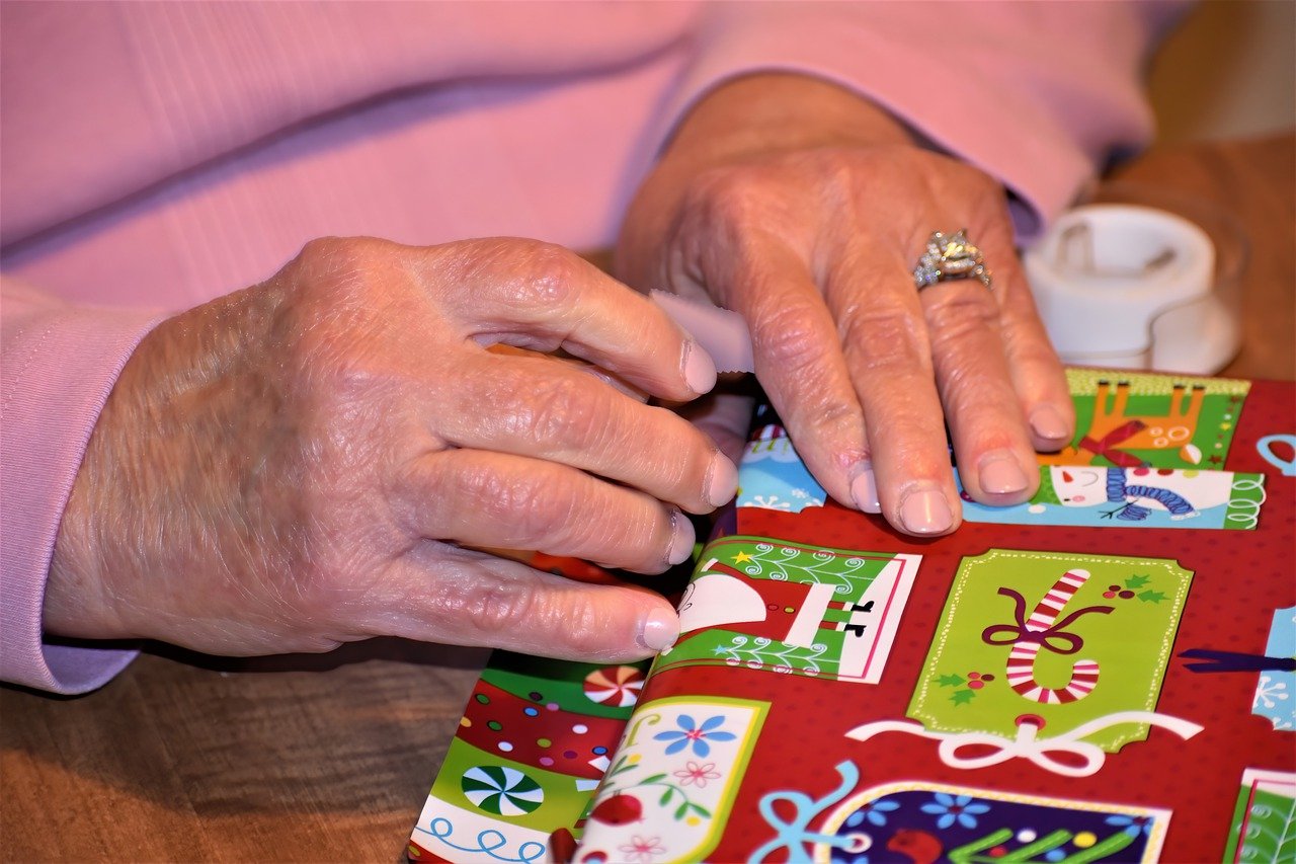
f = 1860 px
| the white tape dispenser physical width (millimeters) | 60 |
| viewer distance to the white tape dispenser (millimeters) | 489 |
